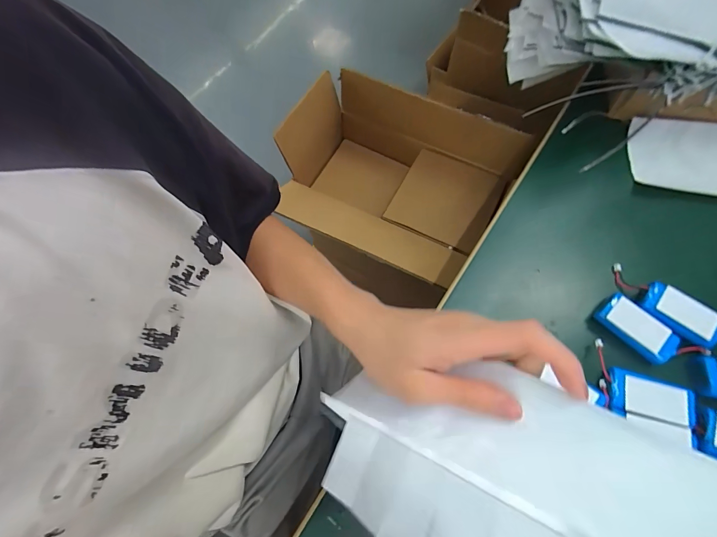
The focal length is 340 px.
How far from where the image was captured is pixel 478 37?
35.92 inches

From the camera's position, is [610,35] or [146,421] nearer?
[146,421]

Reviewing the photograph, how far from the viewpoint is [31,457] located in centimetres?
18.2

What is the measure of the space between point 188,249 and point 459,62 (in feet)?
3.51

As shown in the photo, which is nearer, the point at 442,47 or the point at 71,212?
the point at 71,212

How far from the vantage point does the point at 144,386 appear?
0.803 feet

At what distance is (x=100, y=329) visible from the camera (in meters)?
0.20

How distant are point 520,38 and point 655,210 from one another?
0.27 meters

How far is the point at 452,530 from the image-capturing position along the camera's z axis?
6.91 inches

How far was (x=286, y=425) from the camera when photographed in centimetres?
45.1

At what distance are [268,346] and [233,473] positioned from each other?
0.504 feet

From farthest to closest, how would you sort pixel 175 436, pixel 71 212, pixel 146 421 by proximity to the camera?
pixel 175 436
pixel 146 421
pixel 71 212

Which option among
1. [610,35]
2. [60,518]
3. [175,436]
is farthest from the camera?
[610,35]

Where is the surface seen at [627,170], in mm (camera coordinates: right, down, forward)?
(316, -115, 405)

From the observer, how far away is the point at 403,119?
69.9 cm

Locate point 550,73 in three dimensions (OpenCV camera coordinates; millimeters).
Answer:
(239, -243, 428)

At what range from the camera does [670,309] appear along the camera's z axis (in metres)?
0.33

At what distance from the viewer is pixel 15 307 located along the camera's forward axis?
16.3cm

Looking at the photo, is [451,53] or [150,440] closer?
[150,440]

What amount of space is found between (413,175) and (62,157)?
2.159ft

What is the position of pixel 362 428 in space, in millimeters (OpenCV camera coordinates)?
(3, 118, 253)

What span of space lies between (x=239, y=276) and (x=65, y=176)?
0.495 ft

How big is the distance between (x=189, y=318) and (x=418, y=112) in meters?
0.57
